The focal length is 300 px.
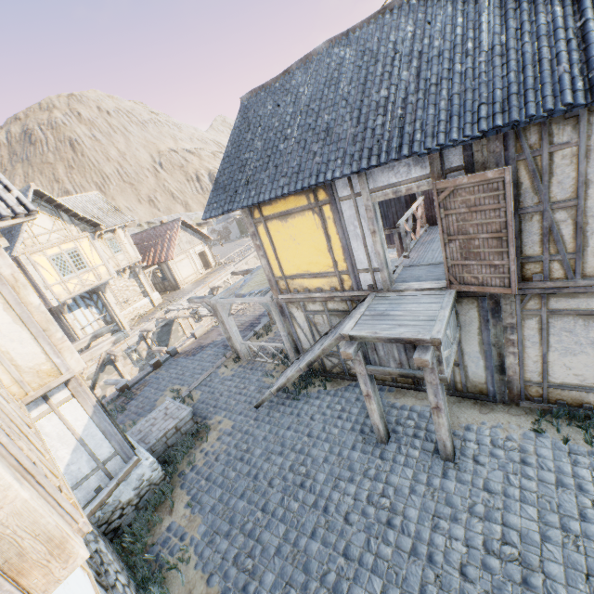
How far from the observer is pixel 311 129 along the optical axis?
6.84 meters

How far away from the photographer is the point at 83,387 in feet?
21.7

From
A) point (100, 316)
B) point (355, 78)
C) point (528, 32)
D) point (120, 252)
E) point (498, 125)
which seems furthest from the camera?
point (120, 252)

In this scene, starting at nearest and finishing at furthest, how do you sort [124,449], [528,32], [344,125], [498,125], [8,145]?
[498,125], [528,32], [344,125], [124,449], [8,145]

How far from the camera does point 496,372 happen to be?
662 centimetres

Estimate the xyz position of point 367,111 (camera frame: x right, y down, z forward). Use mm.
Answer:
(1418, -3748, 6012)

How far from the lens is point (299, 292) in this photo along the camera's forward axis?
8.70 m

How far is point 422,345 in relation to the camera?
5.12 metres

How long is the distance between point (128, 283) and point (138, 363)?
1862cm

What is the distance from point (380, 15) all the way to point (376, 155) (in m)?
4.32

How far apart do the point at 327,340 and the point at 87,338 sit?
6.75 metres

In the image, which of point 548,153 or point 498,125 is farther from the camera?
point 548,153

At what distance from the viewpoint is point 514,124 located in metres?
4.14

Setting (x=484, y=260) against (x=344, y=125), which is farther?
(x=344, y=125)

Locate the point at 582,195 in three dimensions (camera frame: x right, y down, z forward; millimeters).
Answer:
(4358, -1552, 4535)

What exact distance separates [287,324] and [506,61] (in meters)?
7.59

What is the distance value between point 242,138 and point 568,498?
424 inches

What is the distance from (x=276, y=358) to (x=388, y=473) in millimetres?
5951

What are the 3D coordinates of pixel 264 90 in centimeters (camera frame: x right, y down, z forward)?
(-99, -639, 919)

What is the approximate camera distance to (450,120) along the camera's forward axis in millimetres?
4699

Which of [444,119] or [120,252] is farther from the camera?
[120,252]

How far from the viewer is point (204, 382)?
11.9 meters

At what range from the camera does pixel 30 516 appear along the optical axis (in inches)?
83.0
